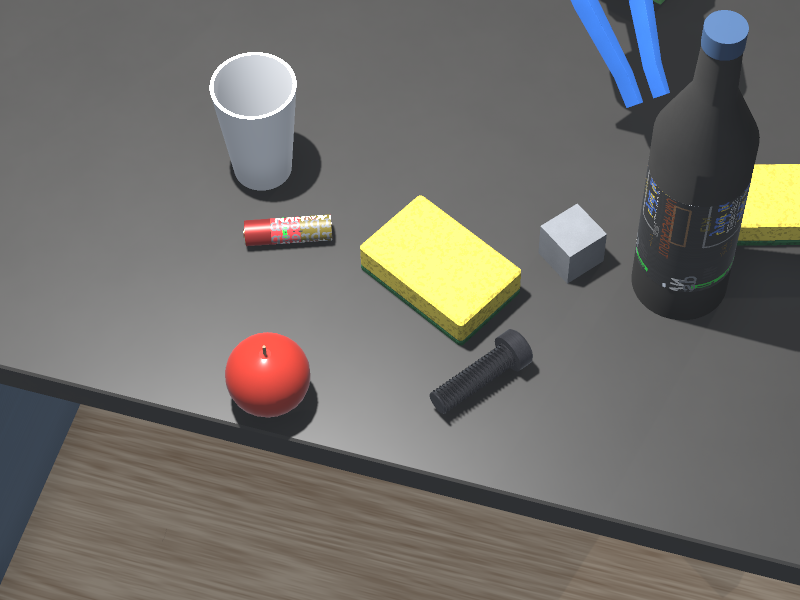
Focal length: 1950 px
Between the cup at pixel (256, 136) and the spot at (597, 35), how far is it in m? -> 0.28 m.
Judging from the image, how far is the spot at (211, 581) from the spot at (35, 157) in m? -> 0.81 m.
Check whether the distance from the camera to the bottle at pixel (697, 181) is below 0.69 m. -> Nope.
What's the length of the vector from the bolt at pixel (484, 370) to the spot at (684, 77) in m? -> 0.36 m.
camera to the bolt at pixel (484, 370) distance pls
Report lengths in m. -> 1.48 m.
